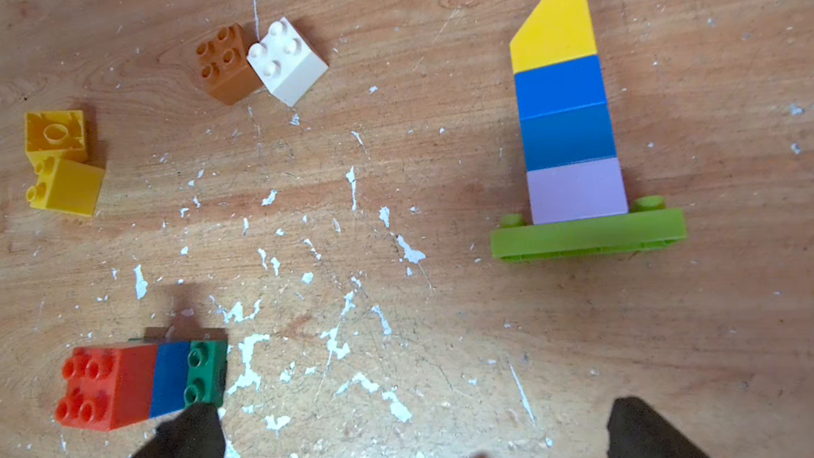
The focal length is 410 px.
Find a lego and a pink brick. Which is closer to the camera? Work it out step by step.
Lego: at (287, 64), depth ≈ 22.5 cm
Pink brick: at (579, 190), depth ≈ 14.9 cm
Compare the depths: 14.9 < 22.5
Closer: pink brick
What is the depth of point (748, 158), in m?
0.160
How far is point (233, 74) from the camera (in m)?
0.238
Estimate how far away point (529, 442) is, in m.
0.165
